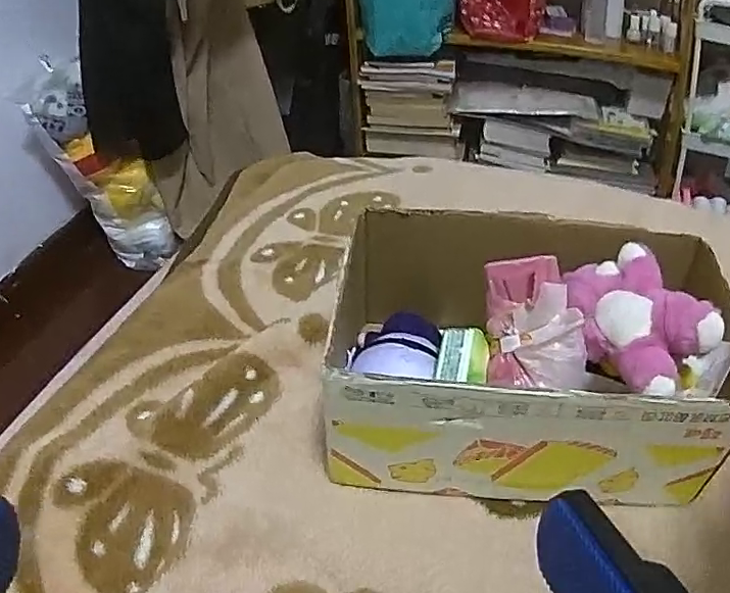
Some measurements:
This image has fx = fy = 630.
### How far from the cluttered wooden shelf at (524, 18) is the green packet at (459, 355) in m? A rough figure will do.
0.98 meters

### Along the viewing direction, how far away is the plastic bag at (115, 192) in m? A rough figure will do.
1.21 meters

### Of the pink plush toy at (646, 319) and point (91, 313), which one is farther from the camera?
point (91, 313)

